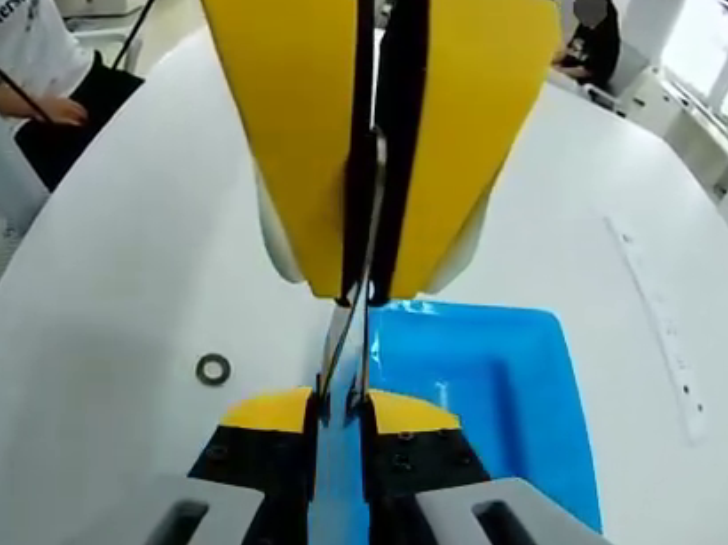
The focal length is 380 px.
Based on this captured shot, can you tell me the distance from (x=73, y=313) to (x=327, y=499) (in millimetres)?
184

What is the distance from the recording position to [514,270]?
0.988ft

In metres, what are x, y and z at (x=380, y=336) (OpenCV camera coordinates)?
(0.009, 0.035, 0.203)

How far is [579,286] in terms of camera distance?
310mm

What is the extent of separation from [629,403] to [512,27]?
1.059ft

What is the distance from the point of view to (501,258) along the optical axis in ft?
1.00

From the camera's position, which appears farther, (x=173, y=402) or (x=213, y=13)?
(x=173, y=402)

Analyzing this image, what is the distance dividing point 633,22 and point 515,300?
4248 millimetres

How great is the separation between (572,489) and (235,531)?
0.19m

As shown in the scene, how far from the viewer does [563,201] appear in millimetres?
389

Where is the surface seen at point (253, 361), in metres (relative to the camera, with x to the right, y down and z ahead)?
(-0.062, 0.052, 0.205)

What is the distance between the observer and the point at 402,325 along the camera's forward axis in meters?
0.20

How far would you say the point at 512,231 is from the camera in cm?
33.1

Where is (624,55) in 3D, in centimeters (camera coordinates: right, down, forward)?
(154.5, -117.6, 151.4)

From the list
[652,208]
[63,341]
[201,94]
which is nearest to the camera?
[63,341]

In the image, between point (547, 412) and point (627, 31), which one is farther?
point (627, 31)

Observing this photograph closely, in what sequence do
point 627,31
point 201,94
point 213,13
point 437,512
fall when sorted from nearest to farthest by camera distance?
point 213,13 → point 437,512 → point 201,94 → point 627,31

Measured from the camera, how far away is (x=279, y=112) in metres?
0.04

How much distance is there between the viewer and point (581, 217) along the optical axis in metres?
0.38

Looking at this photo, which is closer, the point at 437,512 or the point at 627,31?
the point at 437,512

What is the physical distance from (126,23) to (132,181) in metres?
3.04

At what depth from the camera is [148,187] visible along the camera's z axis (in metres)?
0.26
